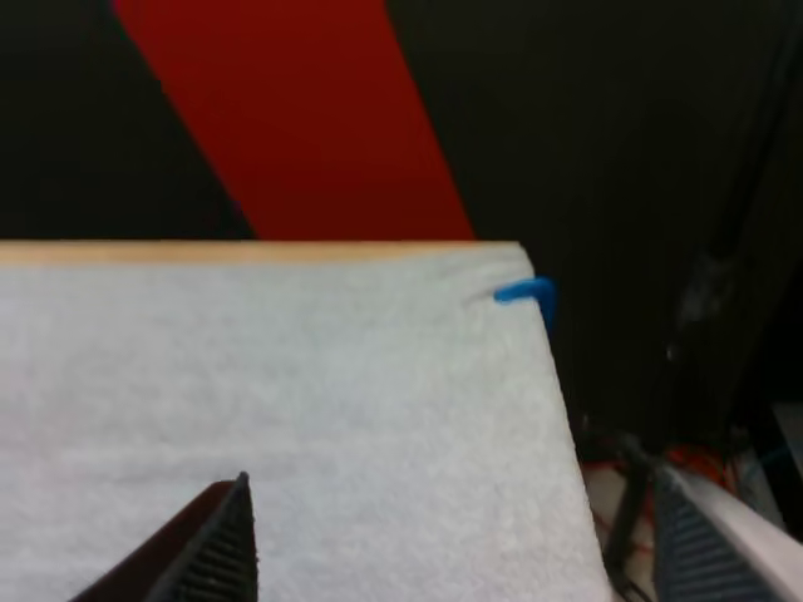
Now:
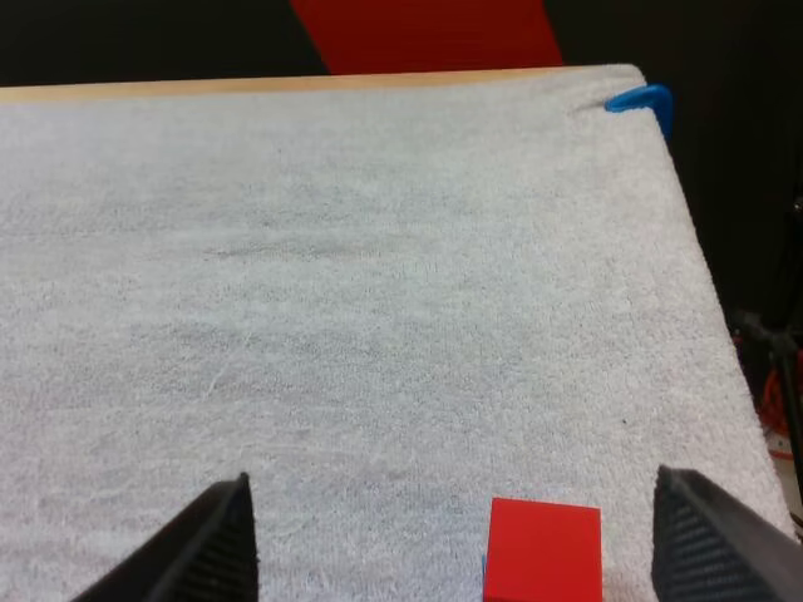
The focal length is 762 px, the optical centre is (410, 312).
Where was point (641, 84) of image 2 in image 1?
[527, 274]
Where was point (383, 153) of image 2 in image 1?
[282, 348]
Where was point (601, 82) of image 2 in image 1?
[491, 267]
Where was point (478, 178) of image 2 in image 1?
[376, 381]
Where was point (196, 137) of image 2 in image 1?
[89, 322]
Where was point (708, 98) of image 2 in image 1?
[588, 230]
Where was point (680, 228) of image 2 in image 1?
[562, 448]
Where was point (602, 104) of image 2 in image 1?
[492, 295]
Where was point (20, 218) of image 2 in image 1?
out of view
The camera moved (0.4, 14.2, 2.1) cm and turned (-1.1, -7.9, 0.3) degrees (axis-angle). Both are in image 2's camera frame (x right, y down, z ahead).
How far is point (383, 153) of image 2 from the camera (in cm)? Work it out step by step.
Same point in image 1: (282, 348)
Lens distortion: small
Without the rotation = (282, 348) rotated by (1.1, 7.9, -0.3) degrees = (388, 333)
Shift in y = 333 - 153 = 180 px
Pixels from centre = 333 - 312 = 21 px
Depth = (focal length * move down - pixels from centre * move ahead) / shift = (762 * 14.2 - 21 * 2.1) / 180 = (10820.4 - 44.1) / 180 = 10776.3 / 180 = 59.9 cm
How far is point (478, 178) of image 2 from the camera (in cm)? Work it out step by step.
Same point in image 1: (376, 381)
Lens distortion: small
Without the rotation = (376, 381) rotated by (1.1, 7.9, -0.3) degrees = (482, 366)
Shift in y = 366 - 178 = 188 px
Pixels from centre = 366 - 312 = 54 px
Depth = (focal length * move down - pixels from centre * move ahead) / shift = (762 * 14.2 - 54 * 2.1) / 188 = (10820.4 - 113.4) / 188 = 10707 / 188 = 57.0 cm
